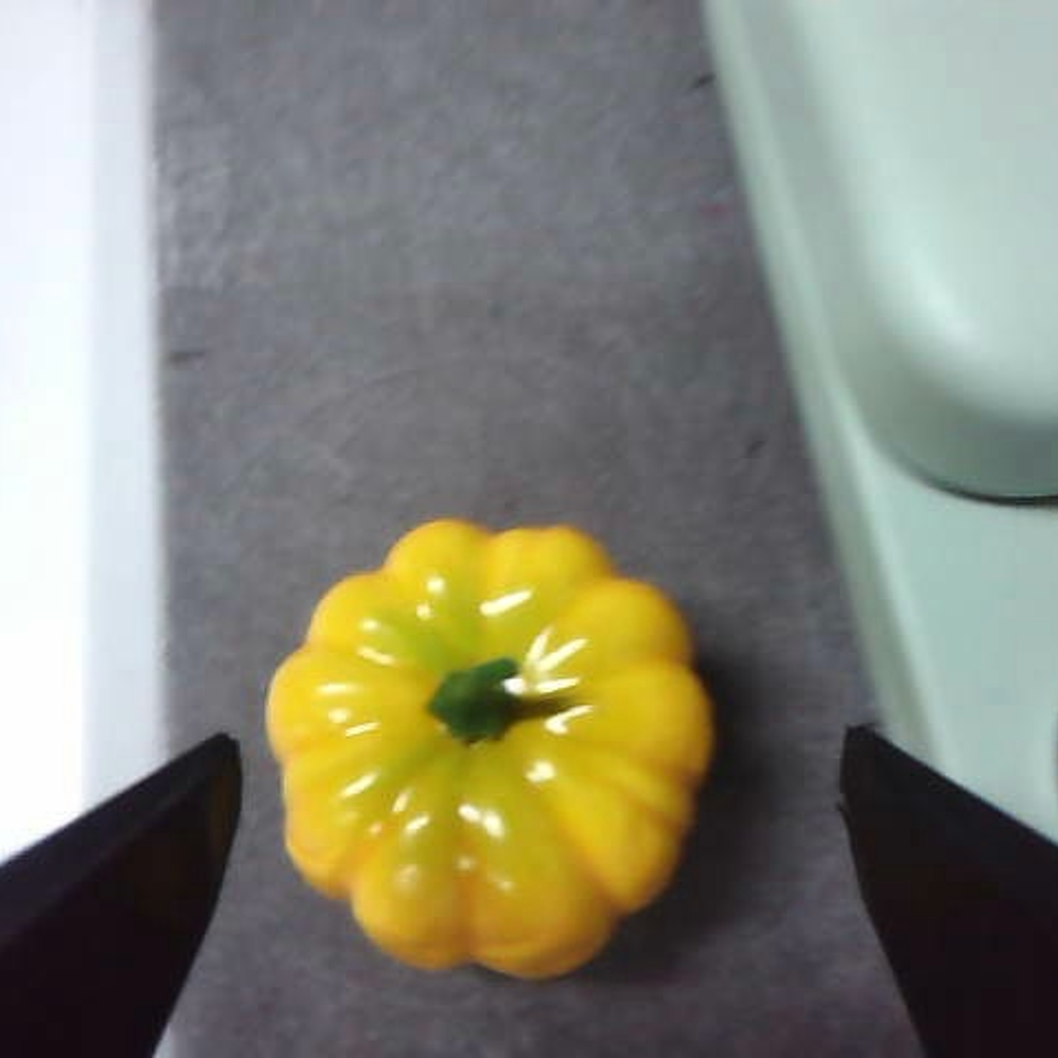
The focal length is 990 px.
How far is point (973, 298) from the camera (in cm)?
14.8
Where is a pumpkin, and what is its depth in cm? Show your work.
Location: (490, 739)
Edge pixels: (329, 592), (654, 895)
Span in pixels = √((654 - 329)² + (895 - 592)²) = 444 px
True span ≈ 7.6 cm
Depth = focal length · true span / span in pixels = 990 · 7.6 / 444 = 16.9 cm
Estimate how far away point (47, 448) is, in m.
0.24
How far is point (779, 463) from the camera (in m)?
0.23
